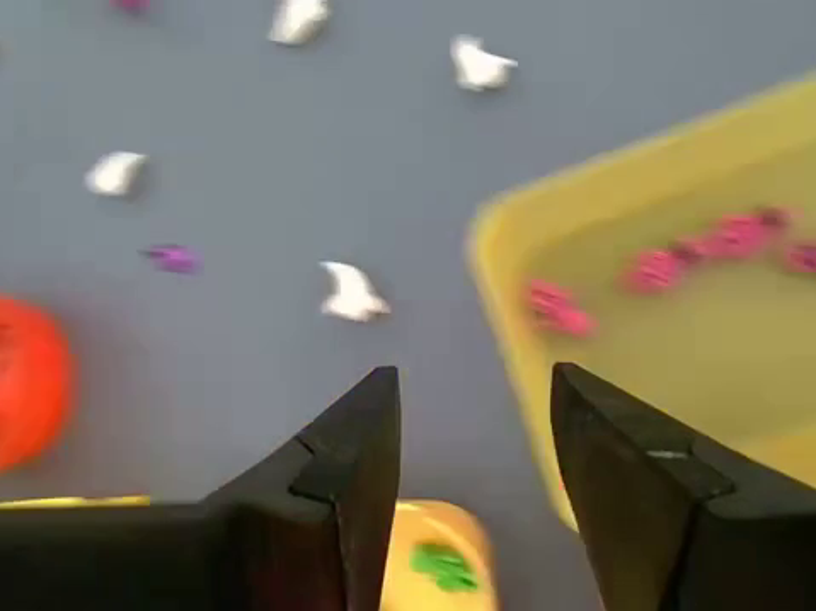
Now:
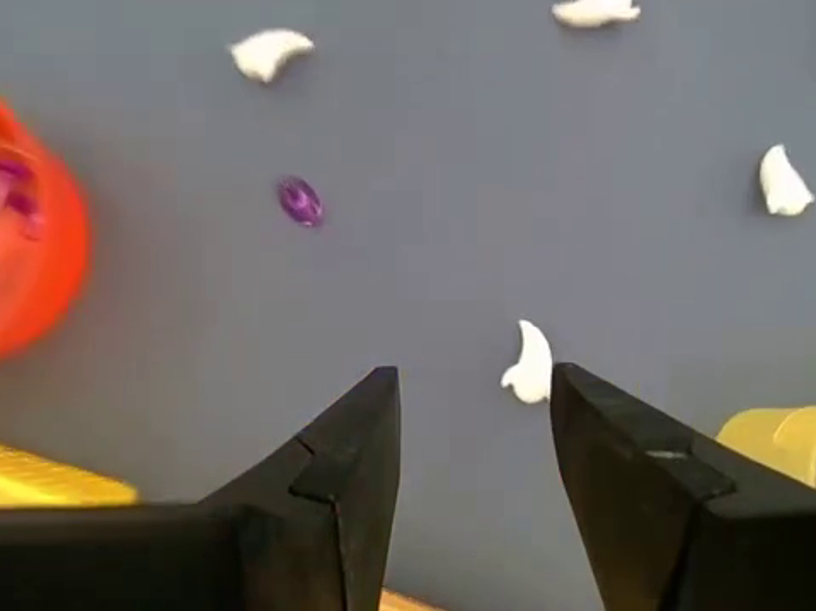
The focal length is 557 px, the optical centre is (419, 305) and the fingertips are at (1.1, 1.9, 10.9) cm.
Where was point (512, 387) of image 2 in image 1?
[336, 311]
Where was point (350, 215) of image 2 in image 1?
[210, 251]
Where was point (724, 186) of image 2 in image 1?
[438, 89]
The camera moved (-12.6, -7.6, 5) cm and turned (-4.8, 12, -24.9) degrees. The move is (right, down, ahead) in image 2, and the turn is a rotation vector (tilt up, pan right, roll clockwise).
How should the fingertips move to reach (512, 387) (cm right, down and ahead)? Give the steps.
In image 1: (336, 311)
Lens distortion: small
With the camera's turn undone = (336, 311) rotated by (4.8, -12, 24.9) degrees = (230, 201)
Shift in x = 230 - 512 = -282 px
Pixels from centre = 230 - 419 = -189 px
Depth = (focal length · move right - pixels from centre · move ahead) / shift = (557 · (-12.6) - (-189) · 5) / (-282) = (-7018.2 - (-945)) / (-282) = -6073.2 / (-282) = 21.5 cm
Right of the camera = (x - centre x) · depth / focal length = (512 - 419) · 21.5 / 557 = 3.6 cm
Down from the camera = (y - centre y) · depth / focal length = (387 - 305) · 21.5 / 557 = 3.2 cm
Offset = (right, down, depth) - fingertips = (3.6, 3.2, 21.5) - (1.1, 1.9, 10.9) = (2.5, 1.3, 10.6) cm
Is that point where the fingertips would close? no
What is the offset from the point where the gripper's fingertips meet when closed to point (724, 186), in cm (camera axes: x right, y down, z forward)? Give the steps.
In image 1: (438, 89)
Lens distortion: small
With the camera's turn undone = (438, 89) rotated by (4.8, -12, 24.9) degrees = (426, 40)
Shift in x = 426 - 724 = -298 px
Pixels from centre = 426 - 419 = 7 px
Depth = (focal length · move right - pixels from centre · move ahead) / shift = (557 · (-12.6) - 7 · 5) / (-298) = (-7018.2 - 35) / (-298) = -7053.2 / (-298) = 23.7 cm
Right of the camera = (x - centre x) · depth / focal length = (724 - 419) · 23.7 / 557 = 13.0 cm
Down from the camera = (y - centre y) · depth / focal length = (186 - 305) · 23.7 / 557 = -5.1 cm
Offset = (right, down, depth) - fingertips = (13.0, -5.1, 23.7) - (1.1, 1.9, 10.9) = (11.9, -7.0, 12.8) cm
Is that point where the fingertips would close? no
